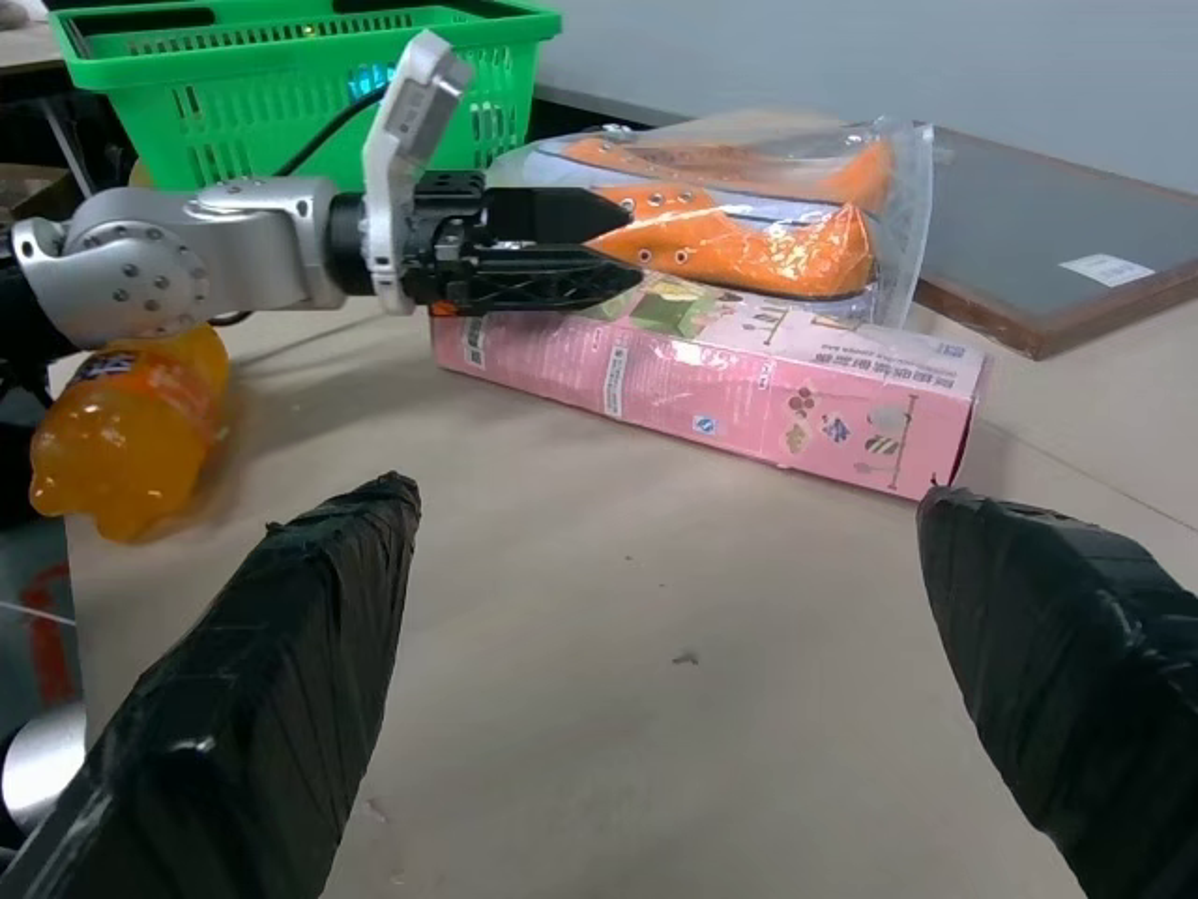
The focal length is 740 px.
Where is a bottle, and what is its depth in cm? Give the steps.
Position in the image: (122, 444)
Endpoints: (90, 515), (167, 340)
Size in the image = sqrt((167 - 90)**2 + (515 - 340)**2) = 191 px
Physical size ~ 8.5 cm
Distance = focal length * physical size / size in the image = 740 * 8.5 / 191 = 32.9 cm
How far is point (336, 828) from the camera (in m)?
0.07
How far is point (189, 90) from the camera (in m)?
0.55
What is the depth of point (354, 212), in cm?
33.6
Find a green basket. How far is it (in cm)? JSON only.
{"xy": [221, 85], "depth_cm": 56.0}
